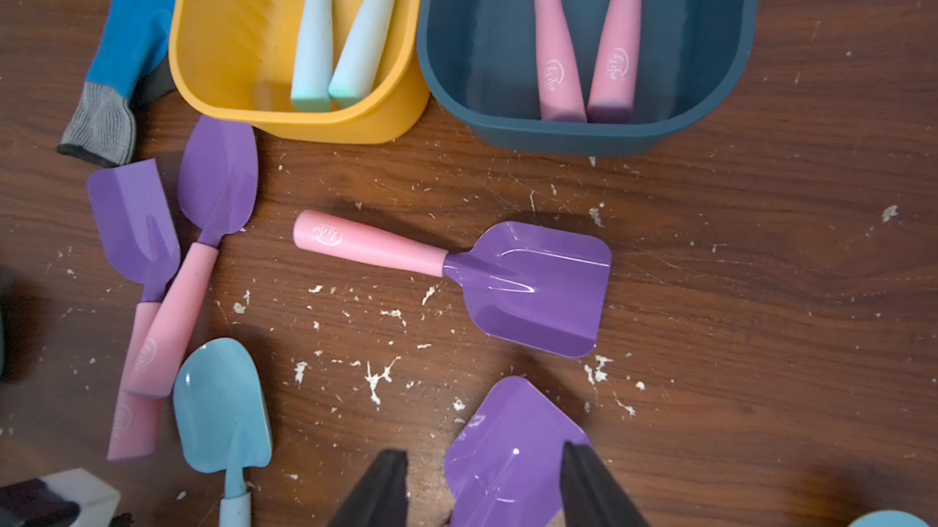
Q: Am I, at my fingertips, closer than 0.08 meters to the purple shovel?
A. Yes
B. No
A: B. No
